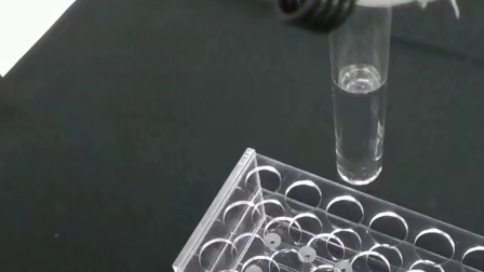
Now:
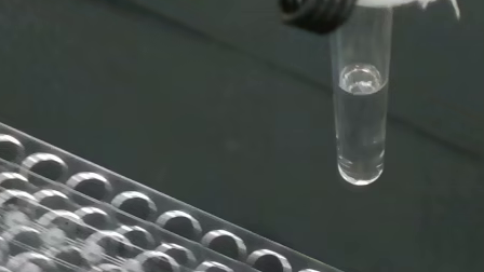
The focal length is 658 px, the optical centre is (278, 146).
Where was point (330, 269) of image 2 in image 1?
out of view
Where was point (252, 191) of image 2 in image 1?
out of view
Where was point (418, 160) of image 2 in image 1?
out of view
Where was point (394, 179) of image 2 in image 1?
out of view
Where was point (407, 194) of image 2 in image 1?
out of view
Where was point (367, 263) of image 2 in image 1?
out of view
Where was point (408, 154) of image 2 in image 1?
out of view
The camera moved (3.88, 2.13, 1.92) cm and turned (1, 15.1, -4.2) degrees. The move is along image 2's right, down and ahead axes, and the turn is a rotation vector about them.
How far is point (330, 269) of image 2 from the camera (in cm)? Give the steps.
In image 1: out of view, so can't triangulate
Estimated depth: about 39.9 cm
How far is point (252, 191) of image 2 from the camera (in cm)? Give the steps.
In image 1: out of view, so can't triangulate
Estimated depth: about 42.5 cm
